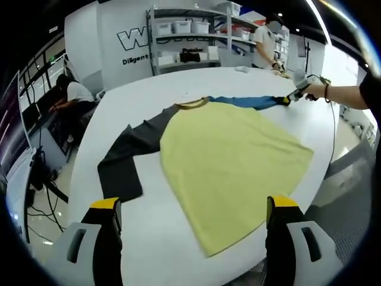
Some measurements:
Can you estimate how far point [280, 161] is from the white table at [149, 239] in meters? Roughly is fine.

0.31

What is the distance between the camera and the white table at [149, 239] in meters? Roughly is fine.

0.15

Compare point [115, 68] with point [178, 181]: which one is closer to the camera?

point [178, 181]

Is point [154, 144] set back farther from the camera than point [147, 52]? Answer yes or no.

No

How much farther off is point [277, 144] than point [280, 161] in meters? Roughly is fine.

0.04

